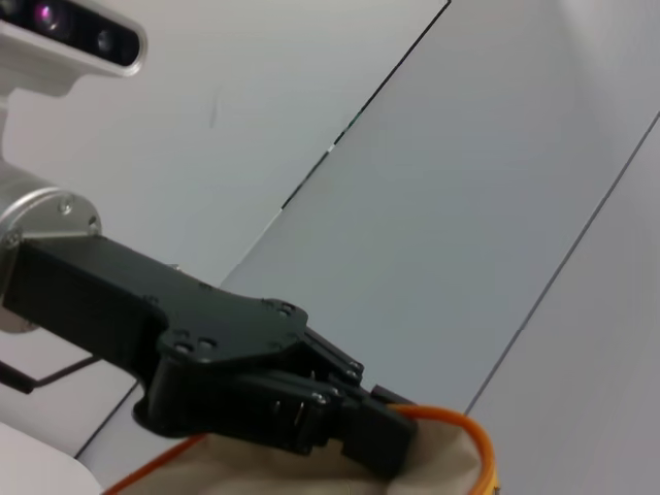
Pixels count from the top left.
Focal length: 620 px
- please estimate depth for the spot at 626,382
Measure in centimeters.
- about 51.6 centimeters
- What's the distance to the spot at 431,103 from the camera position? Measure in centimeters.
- about 79.5 centimeters
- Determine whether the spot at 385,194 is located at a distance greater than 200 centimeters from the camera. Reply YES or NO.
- NO
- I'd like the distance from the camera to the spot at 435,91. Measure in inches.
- about 31.6 inches
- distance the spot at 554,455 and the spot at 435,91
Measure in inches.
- about 18.6 inches
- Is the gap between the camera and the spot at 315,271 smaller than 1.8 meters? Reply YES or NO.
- YES
